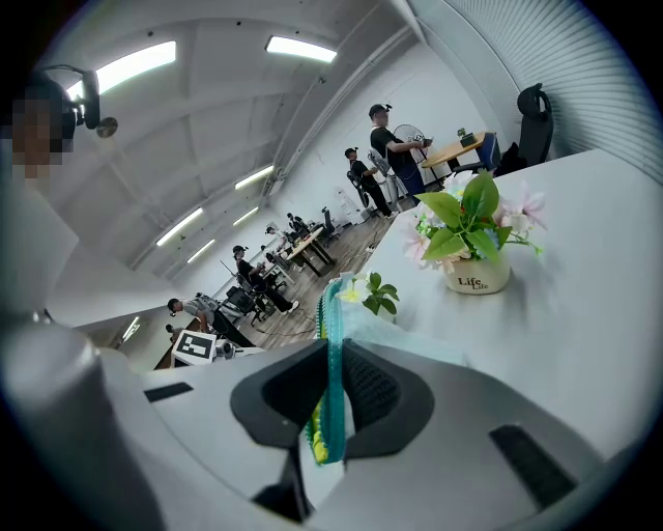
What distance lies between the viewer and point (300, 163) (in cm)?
435.6

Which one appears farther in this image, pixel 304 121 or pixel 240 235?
pixel 240 235

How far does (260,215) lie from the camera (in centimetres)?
508.2

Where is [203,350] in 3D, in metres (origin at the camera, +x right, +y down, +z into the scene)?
(-0.217, 0.141, 0.191)

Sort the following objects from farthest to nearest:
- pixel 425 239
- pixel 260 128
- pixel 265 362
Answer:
pixel 260 128, pixel 425 239, pixel 265 362

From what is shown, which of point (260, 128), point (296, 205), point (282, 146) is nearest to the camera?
point (260, 128)

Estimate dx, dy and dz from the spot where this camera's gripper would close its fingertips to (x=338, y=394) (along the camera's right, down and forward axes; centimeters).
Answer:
(0.8, 4.1, -1.3)

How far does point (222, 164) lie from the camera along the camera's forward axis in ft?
9.464

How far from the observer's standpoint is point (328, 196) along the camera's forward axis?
15.350 feet

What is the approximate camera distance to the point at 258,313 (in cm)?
350.3

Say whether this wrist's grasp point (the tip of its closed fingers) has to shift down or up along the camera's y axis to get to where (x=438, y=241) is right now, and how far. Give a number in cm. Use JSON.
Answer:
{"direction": "up", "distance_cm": 7.7}

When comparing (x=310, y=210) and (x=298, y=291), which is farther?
(x=310, y=210)

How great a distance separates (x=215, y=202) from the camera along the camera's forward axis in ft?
11.992

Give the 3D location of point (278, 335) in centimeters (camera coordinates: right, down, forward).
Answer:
(-94.3, 116.1, 232.9)

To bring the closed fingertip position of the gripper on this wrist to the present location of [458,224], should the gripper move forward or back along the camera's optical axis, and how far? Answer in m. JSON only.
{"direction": "forward", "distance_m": 0.047}

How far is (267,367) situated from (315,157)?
200.50 inches

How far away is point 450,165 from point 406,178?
0.567m

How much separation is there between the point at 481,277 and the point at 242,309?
13.886ft

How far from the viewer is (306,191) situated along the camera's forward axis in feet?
16.221

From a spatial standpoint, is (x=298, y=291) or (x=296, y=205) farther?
(x=296, y=205)

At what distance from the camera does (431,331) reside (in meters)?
0.237

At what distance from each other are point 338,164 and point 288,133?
1.521 meters

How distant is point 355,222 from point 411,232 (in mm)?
4609

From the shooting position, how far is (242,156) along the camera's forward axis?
3.170 meters

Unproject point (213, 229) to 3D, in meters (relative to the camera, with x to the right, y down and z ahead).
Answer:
(-4.030, -1.133, 4.333)

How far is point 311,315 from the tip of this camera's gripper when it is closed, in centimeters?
221.6

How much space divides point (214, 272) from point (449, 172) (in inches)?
267.71
